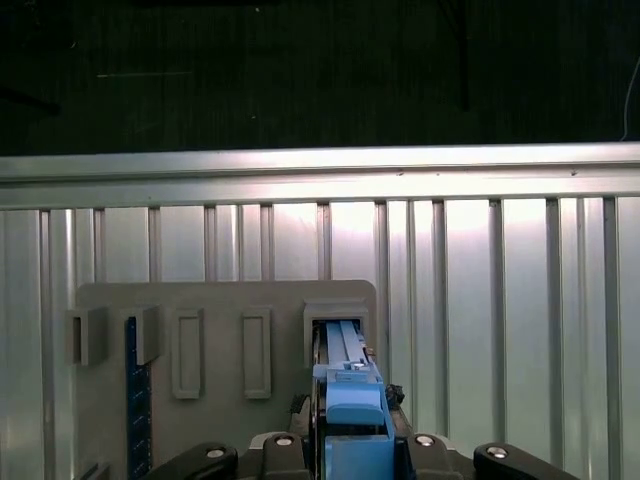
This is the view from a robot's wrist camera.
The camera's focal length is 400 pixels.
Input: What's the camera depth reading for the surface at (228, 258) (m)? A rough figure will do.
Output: The surface at (228, 258) lies at roughly 0.28 m from the camera.
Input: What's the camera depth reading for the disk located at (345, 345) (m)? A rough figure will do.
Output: The disk located at (345, 345) lies at roughly 0.19 m from the camera.
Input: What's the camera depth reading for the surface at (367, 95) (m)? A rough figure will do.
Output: The surface at (367, 95) lies at roughly 1.07 m from the camera.
